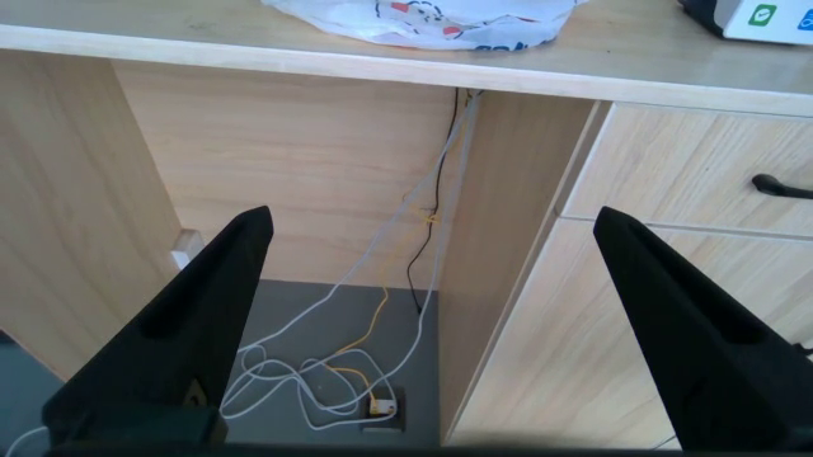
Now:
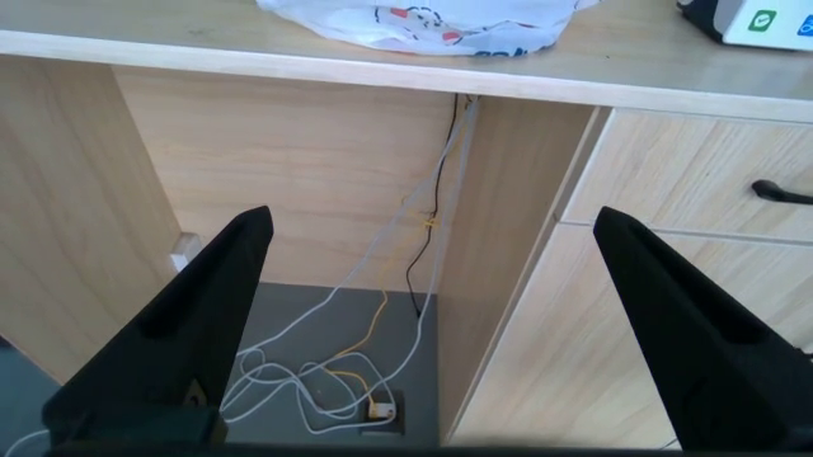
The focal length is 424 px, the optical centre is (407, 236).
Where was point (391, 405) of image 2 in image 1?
[392, 401]
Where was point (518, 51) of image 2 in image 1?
[519, 45]
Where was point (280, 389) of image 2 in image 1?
[281, 385]
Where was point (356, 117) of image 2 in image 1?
[356, 113]
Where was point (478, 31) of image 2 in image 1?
[478, 25]
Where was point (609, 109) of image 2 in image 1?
[609, 104]
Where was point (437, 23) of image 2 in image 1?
[438, 17]
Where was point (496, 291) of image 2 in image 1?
[496, 287]
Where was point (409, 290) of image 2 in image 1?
[410, 286]
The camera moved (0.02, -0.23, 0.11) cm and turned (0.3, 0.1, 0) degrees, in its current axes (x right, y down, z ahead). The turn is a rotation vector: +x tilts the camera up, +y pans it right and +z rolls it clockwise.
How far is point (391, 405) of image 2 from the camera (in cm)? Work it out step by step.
In image 1: (392, 401)
Lens distortion: small
Corrected for the turn = (392, 401) rotated by (-0.3, -0.1, 0) degrees = (391, 404)
Disparity in y = 404 - 405 = -1 px, too small to triangulate
Depth by eye ~ 111.0 cm
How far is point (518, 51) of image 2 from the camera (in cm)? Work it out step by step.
In image 1: (519, 45)
Lens distortion: small
Corrected for the turn = (519, 45) rotated by (-0.3, -0.1, 0) degrees = (518, 48)
Disparity in y = 48 - 51 = -3 px, too small to triangulate
Depth by eye ~ 31.3 cm
